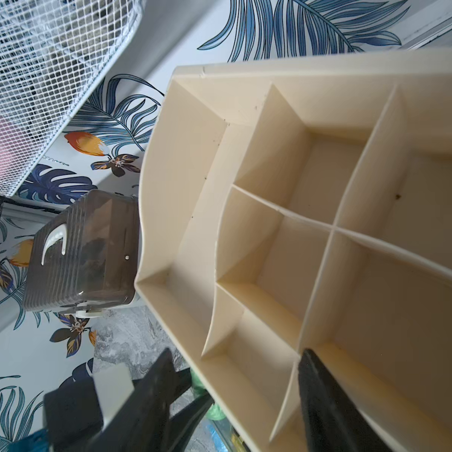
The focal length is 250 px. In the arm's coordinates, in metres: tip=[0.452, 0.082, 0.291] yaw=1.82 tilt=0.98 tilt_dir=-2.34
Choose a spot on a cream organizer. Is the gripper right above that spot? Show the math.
Cream organizer: at (280, 101)
Going straight down, the gripper lands at: (301, 350)
Error right in the picture ≈ 0.018 m, ignoring height (the point only appears left of the landing spot because of the viewpoint)
Error up in the picture ≈ 0.109 m
Picture right, in the arm's axes = (cos(yaw), sin(yaw)) = (cos(1.82), sin(1.82)) = (-0.247, 0.969)
Picture up, in the arm's axes = (-sin(yaw), cos(yaw)) = (-0.969, -0.247)
Move = error right × picture right + error up × picture up = 0.018 × (-0.247, 0.969) + 0.109 × (-0.969, -0.247) = (-0.110, -0.009) m
Goal = tip + move = (0.452, 0.082) + (-0.110, -0.009) = (0.342, 0.073) m
Distance to move = √((-0.110)² + (-0.009)²) = 0.110 m
Lined up (within 0.02 m)? 0.110 ≥ 0.02, so no
